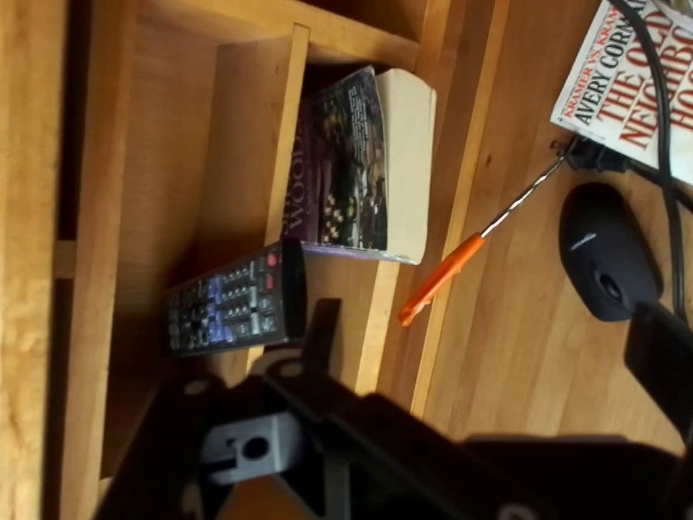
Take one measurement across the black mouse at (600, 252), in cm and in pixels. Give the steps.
Real size ~ 6.0 cm
Endpoints: (564, 270), (643, 233)
Apparent size = sqrt((643 - 564)**2 + (270 - 233)**2) = 87 px
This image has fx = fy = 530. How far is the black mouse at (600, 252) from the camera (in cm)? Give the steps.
Depth = focal length * real size / apparent size = 530 * 6.0 / 87 = 36.6 cm
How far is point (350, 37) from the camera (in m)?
0.305
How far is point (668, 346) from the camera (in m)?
0.137
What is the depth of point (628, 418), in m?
0.384
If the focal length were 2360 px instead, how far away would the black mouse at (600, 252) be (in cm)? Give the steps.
Depth = focal length * real size / apparent size = 2360 * 6.0 / 87 = 162.8 cm
